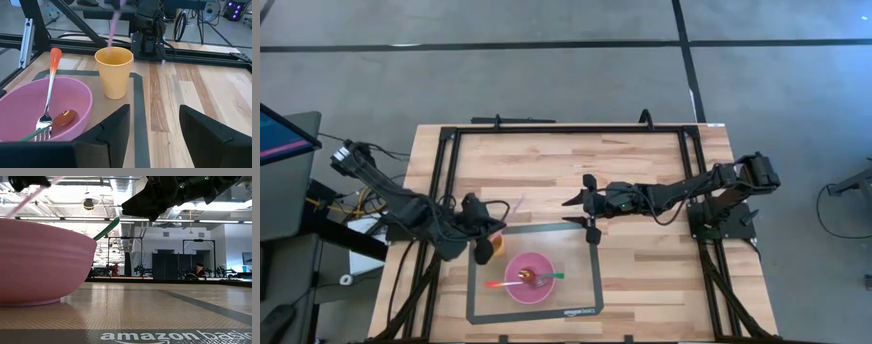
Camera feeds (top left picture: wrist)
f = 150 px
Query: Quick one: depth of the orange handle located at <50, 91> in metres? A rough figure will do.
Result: 0.29
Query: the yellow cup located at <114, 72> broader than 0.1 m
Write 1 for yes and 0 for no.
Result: 0
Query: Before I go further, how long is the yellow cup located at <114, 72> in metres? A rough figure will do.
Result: 0.12
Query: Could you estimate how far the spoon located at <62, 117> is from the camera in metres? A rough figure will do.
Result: 0.30
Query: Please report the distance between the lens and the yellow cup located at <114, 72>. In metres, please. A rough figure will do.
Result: 0.30
